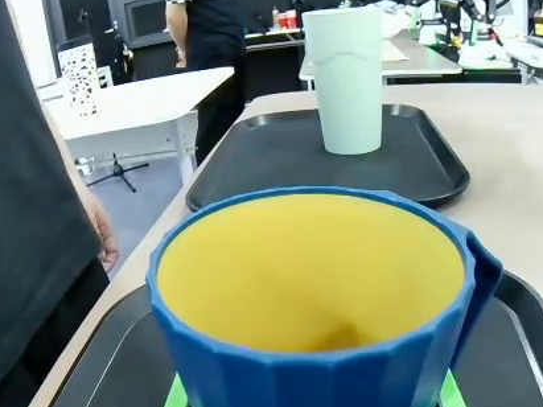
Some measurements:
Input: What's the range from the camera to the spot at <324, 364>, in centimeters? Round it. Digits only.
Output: 7
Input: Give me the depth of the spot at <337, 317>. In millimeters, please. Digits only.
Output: 145
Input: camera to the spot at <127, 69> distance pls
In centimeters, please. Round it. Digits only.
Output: 457
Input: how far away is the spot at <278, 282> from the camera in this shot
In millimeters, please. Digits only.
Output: 141
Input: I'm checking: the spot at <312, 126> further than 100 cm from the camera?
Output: no
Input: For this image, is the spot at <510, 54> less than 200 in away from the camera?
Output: yes
